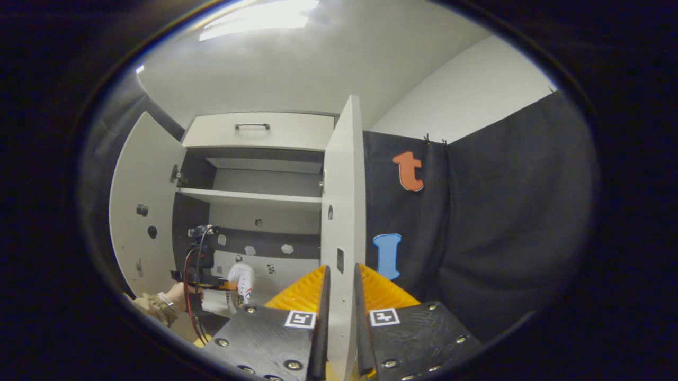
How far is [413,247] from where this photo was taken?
0.795 m

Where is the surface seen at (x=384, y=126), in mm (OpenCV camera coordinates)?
(682, -1203, 2376)

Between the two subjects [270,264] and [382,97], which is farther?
[382,97]

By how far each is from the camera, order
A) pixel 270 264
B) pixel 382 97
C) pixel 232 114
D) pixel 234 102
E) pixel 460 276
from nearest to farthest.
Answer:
1. pixel 232 114
2. pixel 270 264
3. pixel 460 276
4. pixel 234 102
5. pixel 382 97

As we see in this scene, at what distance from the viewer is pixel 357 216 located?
185mm

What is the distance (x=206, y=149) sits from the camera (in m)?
0.395

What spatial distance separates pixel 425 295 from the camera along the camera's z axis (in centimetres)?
80.6

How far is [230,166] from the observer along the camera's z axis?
609 mm

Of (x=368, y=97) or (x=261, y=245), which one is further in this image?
(x=368, y=97)

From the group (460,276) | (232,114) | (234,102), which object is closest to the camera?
(232,114)

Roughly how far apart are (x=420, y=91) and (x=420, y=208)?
76.64 inches

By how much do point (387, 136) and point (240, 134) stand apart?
2.942ft

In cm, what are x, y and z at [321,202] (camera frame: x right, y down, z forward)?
(-5.1, 2.4, 45.2)

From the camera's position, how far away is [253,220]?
2.027ft

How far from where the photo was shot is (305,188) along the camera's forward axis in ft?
2.334

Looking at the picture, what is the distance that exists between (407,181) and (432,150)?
44.8cm

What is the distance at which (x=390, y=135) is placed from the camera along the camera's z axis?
3.436 ft

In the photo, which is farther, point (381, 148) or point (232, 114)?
point (381, 148)

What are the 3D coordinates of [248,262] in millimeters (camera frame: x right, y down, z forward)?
(-373, 313, 566)

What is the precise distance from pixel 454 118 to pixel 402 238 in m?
1.341

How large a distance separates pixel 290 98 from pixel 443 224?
7.716 feet

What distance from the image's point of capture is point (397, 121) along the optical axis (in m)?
2.080

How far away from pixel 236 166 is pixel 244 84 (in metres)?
1.768
